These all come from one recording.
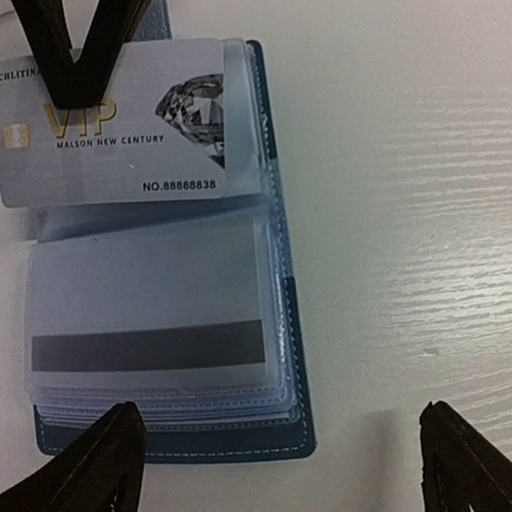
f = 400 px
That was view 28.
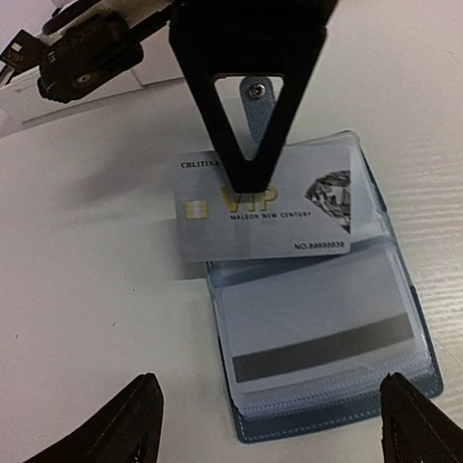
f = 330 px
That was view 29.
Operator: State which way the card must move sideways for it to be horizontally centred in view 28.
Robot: right
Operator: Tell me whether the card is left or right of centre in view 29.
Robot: right
